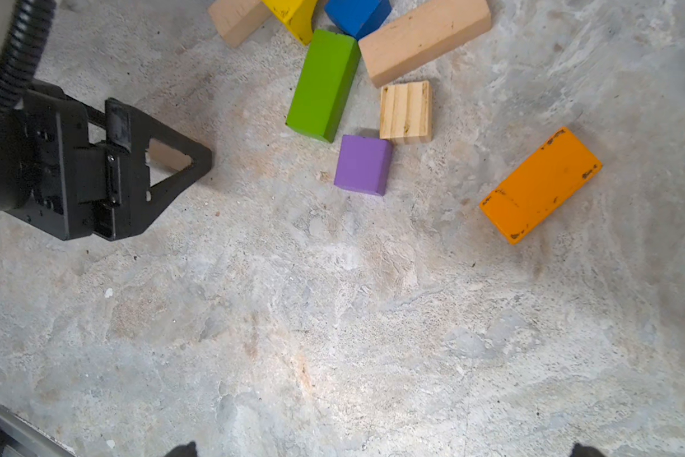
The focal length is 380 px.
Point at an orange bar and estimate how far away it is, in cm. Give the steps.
Location: (563, 165)
Edge pixels: (521, 164), (558, 206)
Size in the image = √((558 - 521)² + (206 - 164)²) = 56 px
Real size ≈ 2.8 cm
Depth = focal length × real size / size in the image = 380 × 2.8 / 56 = 19.0 cm
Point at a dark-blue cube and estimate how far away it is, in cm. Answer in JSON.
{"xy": [357, 6], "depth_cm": 23.0}
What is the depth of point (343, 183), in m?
0.232
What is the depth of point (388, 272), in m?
0.238
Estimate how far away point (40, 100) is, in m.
0.180
